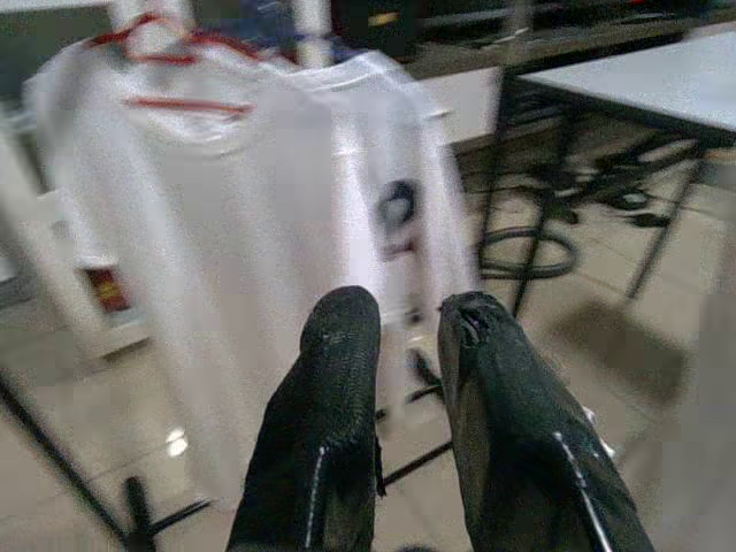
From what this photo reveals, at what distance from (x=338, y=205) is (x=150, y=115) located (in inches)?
8.07

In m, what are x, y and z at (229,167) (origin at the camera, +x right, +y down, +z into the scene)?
(-0.141, -0.107, 0.458)

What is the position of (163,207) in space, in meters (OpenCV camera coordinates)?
(-0.227, -0.075, 0.508)

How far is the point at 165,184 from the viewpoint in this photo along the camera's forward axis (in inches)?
19.34

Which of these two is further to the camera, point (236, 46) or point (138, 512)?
point (138, 512)

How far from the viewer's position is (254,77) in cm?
41.1

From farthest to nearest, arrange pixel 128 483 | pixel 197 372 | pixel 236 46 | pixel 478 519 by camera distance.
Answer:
pixel 128 483, pixel 197 372, pixel 236 46, pixel 478 519

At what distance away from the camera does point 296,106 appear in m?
0.404

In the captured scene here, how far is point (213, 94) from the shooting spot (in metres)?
0.431

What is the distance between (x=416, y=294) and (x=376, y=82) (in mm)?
240

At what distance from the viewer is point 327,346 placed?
2.82 inches

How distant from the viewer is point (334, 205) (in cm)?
44.3

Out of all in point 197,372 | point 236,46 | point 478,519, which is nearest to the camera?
point 478,519

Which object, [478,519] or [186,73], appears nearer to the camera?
[478,519]

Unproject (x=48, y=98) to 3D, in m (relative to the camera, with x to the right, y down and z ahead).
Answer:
(-0.320, -0.176, 0.459)

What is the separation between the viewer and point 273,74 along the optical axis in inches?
15.84

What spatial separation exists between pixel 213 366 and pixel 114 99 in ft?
1.187

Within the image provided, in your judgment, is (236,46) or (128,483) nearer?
(236,46)

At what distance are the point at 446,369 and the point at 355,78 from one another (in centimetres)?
40.0

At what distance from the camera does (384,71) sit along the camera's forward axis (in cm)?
42.7

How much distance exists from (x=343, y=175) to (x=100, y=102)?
0.255 m

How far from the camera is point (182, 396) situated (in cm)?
67.6

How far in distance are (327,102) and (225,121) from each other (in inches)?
4.24
